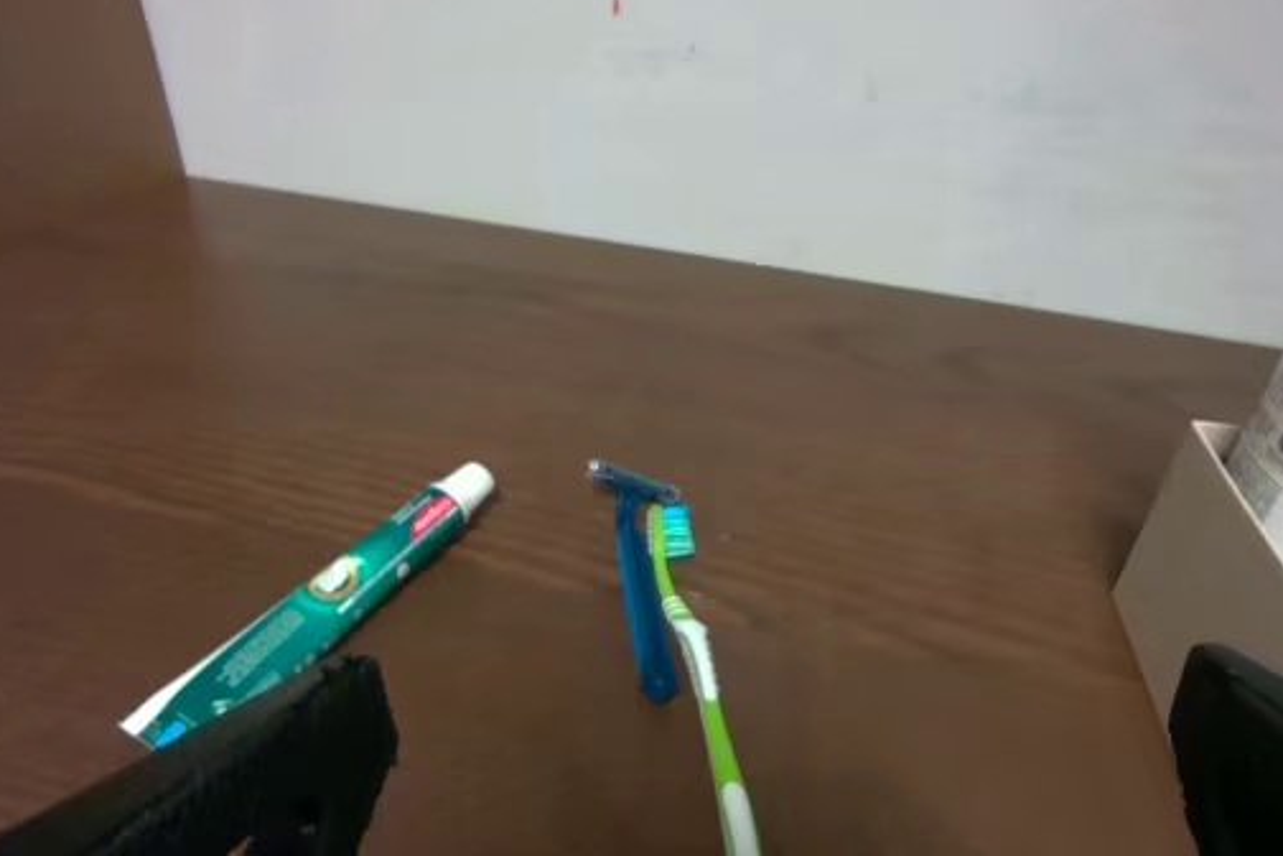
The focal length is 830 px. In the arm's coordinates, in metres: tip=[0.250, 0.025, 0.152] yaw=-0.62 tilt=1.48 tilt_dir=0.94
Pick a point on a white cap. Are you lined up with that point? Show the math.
White cap: pixel (469, 482)
Where the gripper would land if lowered vertically: below the picture
Gap right in the picture ≈ -0.105 m
Gap up in the picture ≈ 0.213 m
Picture right, in the arm's axes = (cos(yaw), sin(yaw)) = (cos(-0.62), sin(-0.62)) = (0.814, -0.581)
Picture up, in the arm's axes = (-sin(yaw), cos(yaw)) = (0.581, 0.814)
Move = gap right · picture right + gap up · picture up = -0.105 · (0.814, -0.581) + 0.213 · (0.581, 0.814) = (0.038, 0.234) m
Goal = tip + move = (0.250, 0.025) + (0.038, 0.234) = (0.288, 0.259) m
Distance to move = √(0.038² + 0.234²) = 0.237 m
Lined up (within 0.02 m)? 0.237 ≥ 0.02, so no
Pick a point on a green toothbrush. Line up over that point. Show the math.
Green toothbrush: pixel (668, 515)
Where the gripper would land if lowered vertically: below the picture
Gap right in the picture ≈ -0.022 m
Gap up in the picture ≈ 0.214 m
Picture right, in the arm's axes = (cos(yaw), sin(yaw)) = (cos(-0.62), sin(-0.62)) = (0.814, -0.581)
Picture up, in the arm's axes = (-sin(yaw), cos(yaw)) = (0.581, 0.814)
Move = gap right · picture right + gap up · picture up = -0.022 · (0.814, -0.581) + 0.214 · (0.581, 0.814) = (0.106, 0.187) m
Goal = tip + move = (0.250, 0.025) + (0.106, 0.187) = (0.356, 0.212) m
Distance to move = √(0.106² + 0.187²) = 0.215 m
Lined up before the move (within 0.02 m)? 0.215 ≥ 0.02, so no
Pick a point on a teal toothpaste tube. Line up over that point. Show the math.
Teal toothpaste tube: pixel (301, 627)
Where the gripper would land if lowered vertically: below the picture
Gap right in the picture ≈ -0.139 m
Gap up in the picture ≈ 0.135 m
Picture right, in the arm's axes = (cos(yaw), sin(yaw)) = (cos(-0.62), sin(-0.62)) = (0.814, -0.581)
Picture up, in the arm's axes = (-sin(yaw), cos(yaw)) = (0.581, 0.814)
Move = gap right · picture right + gap up · picture up = -0.139 · (0.814, -0.581) + 0.135 · (0.581, 0.814) = (-0.035, 0.191) m
Goal = tip + move = (0.250, 0.025) + (-0.035, 0.191) = (0.215, 0.216) m
Distance to move = √((-0.035)² + 0.191²) = 0.194 m
Lined up before the move (within 0.02 m)? 0.194 ≥ 0.02, so no
